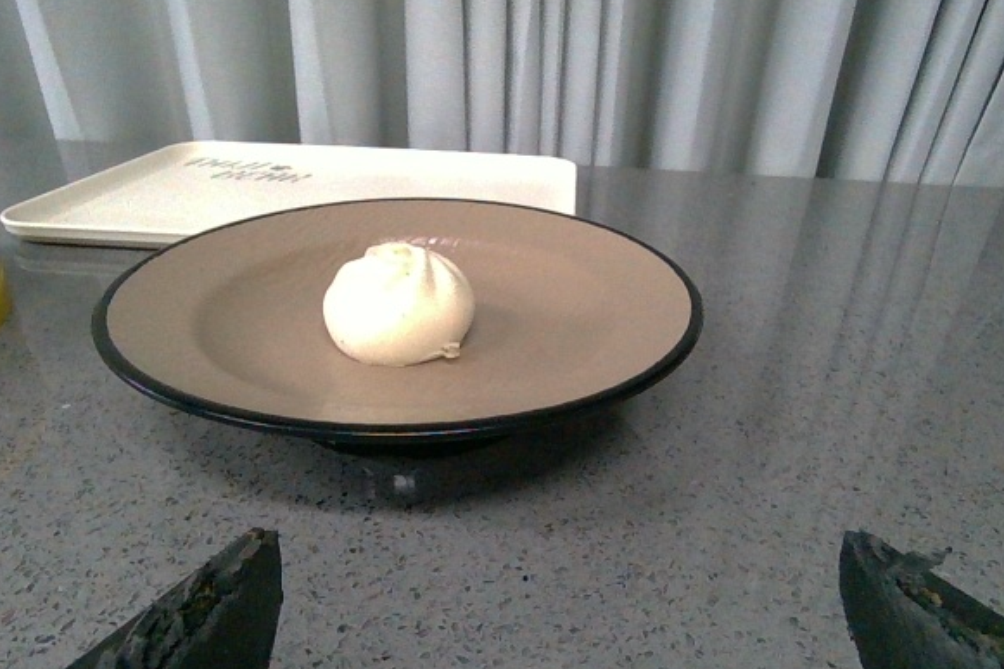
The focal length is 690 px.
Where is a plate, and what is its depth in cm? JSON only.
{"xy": [586, 317], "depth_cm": 28.7}
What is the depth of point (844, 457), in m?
0.26
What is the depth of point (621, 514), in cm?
22.5
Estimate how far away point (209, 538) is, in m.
0.21
